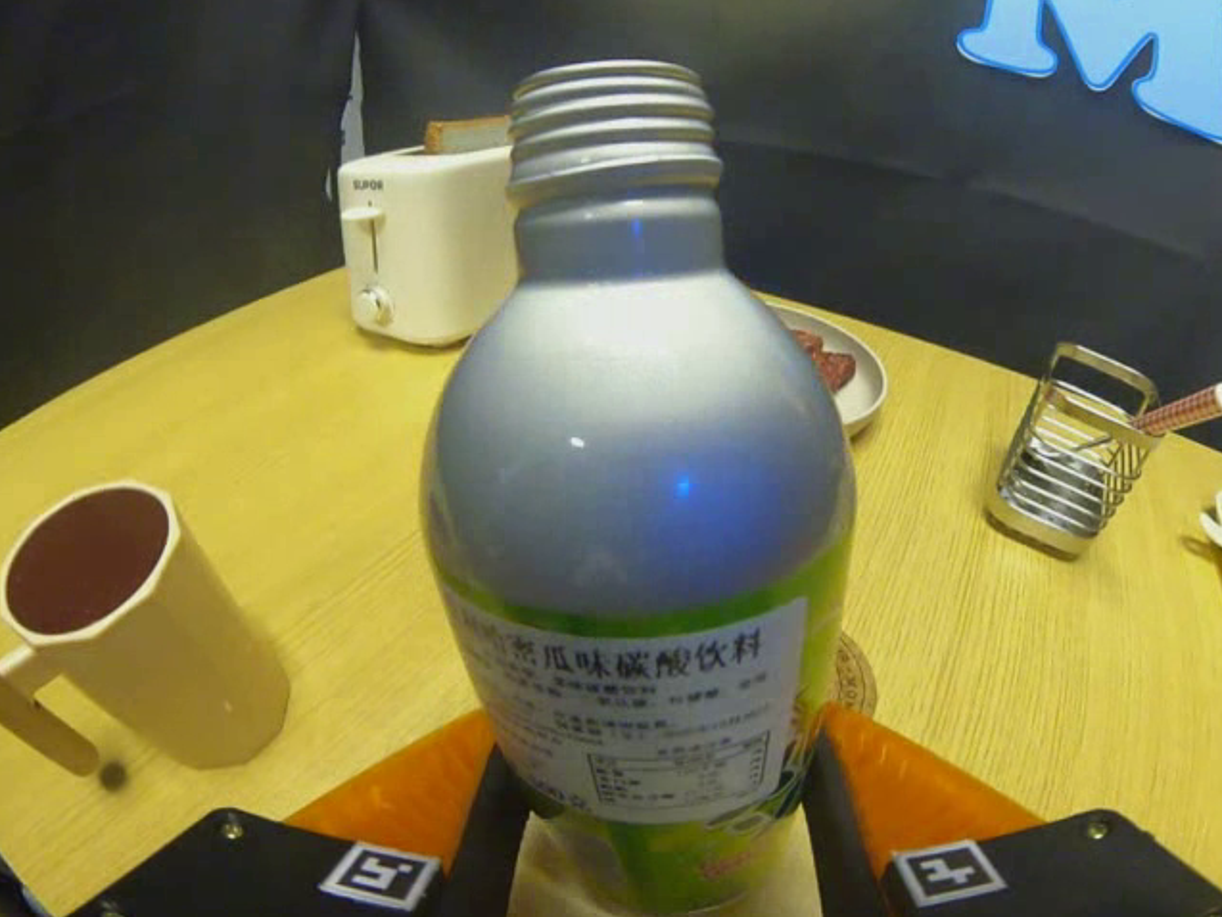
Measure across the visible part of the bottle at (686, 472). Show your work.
Real size ≈ 5.8 cm
Opposite edges: (429, 546), (842, 428)
Size in pixels = √((842 − 429)² + (546 − 428)²) = 430 px
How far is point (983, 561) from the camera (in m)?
0.285
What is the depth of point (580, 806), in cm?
9.3
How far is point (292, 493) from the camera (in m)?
0.321
